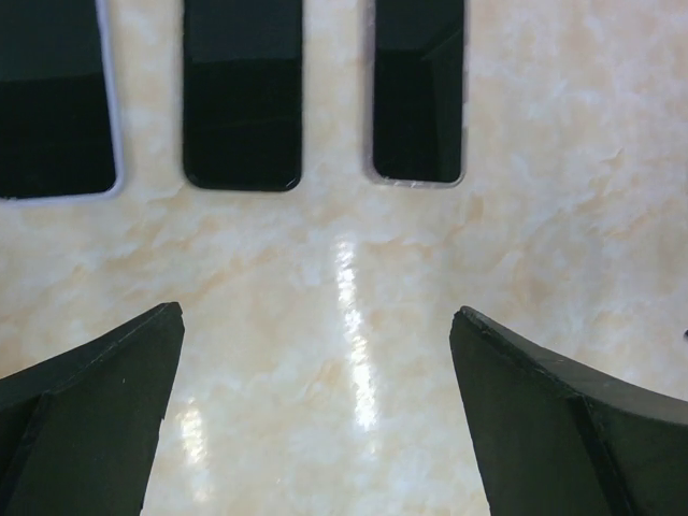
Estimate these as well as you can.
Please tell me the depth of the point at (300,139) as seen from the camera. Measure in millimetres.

301

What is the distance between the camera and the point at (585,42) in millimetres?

386

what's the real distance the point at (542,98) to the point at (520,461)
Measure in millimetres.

341

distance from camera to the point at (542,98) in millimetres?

373

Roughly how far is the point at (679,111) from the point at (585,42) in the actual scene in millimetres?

112

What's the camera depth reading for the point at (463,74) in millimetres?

347

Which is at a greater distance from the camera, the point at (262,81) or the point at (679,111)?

point at (679,111)

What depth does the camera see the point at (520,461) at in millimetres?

100

